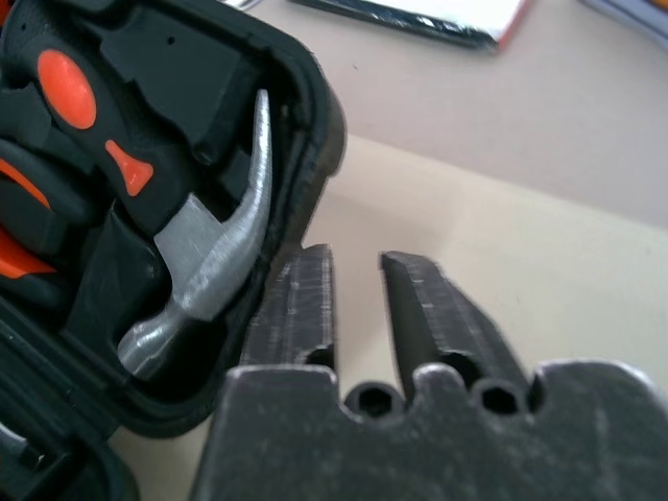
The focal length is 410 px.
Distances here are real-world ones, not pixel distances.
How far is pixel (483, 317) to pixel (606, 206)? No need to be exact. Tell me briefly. That's roughly 0.19 m.
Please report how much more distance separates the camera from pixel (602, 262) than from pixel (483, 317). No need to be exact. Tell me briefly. Estimated 0.12 m.
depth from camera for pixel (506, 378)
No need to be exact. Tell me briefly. The camera is 0.07 m from pixel (506, 378).
